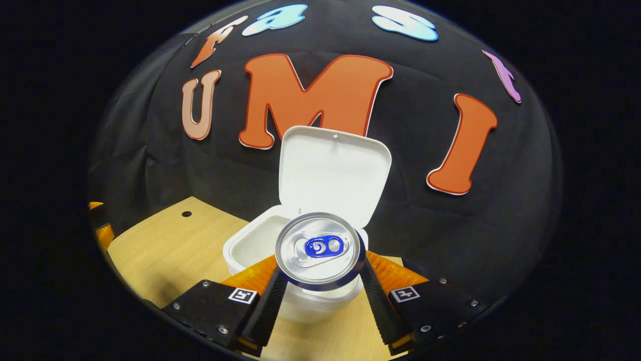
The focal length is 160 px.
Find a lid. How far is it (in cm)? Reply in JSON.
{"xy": [334, 162], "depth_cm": 26.7}
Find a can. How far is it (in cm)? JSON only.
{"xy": [319, 252], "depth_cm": 10.5}
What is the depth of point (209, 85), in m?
0.307
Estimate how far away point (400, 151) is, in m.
0.321
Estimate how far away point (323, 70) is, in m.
0.253
